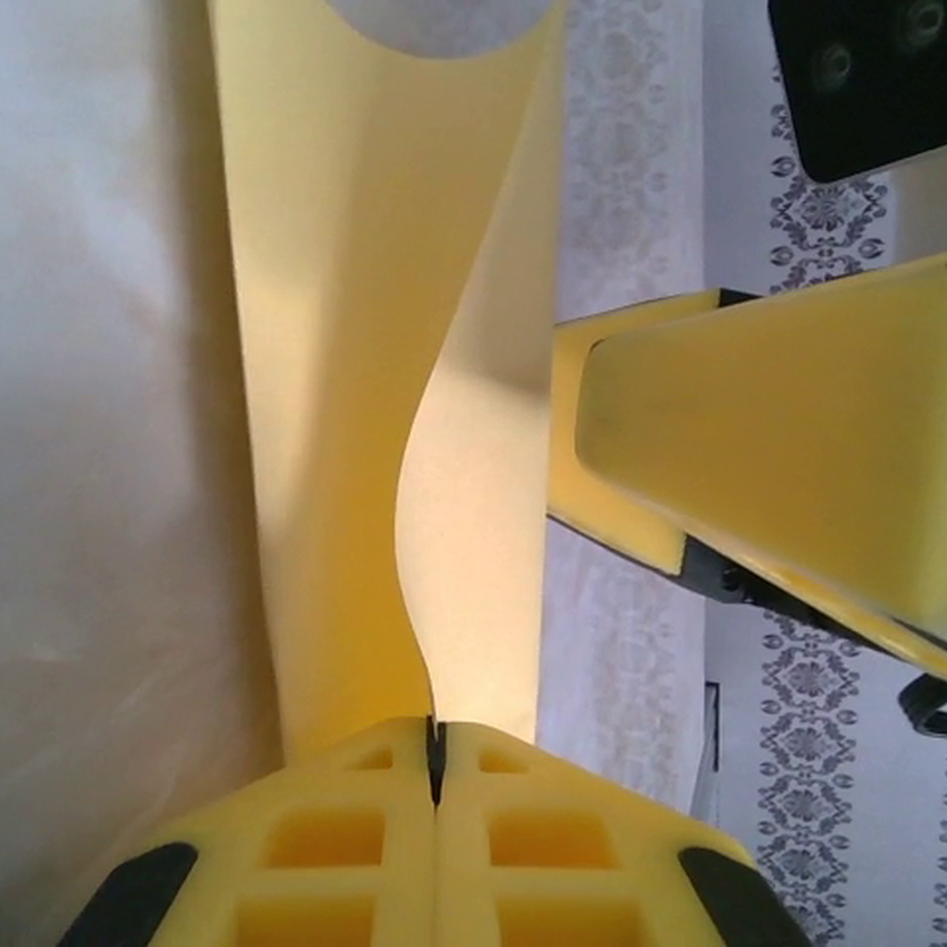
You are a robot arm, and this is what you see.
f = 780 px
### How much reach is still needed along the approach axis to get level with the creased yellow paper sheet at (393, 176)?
4.2 cm.

